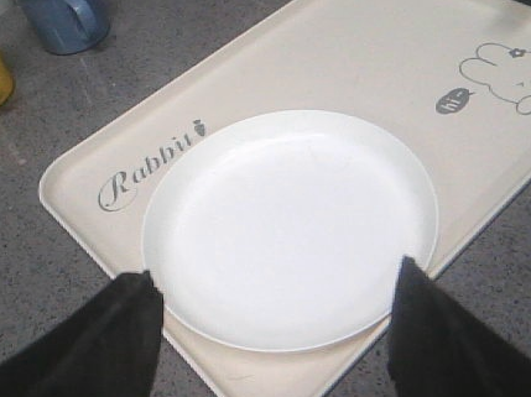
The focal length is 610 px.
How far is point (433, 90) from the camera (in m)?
0.456
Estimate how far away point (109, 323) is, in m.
0.096
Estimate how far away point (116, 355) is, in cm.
9.9
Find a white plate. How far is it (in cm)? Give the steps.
Location: (281, 226)
Edge pixels: (142, 231), (436, 231)
Span in the image = 436 - 142 = 294 px
Actual span ≈ 18.1 cm
Distance = focal length * actual span / span in the image = 610 * 18.1 / 294 = 37.6 cm
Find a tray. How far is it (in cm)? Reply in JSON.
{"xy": [479, 78], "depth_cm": 45.7}
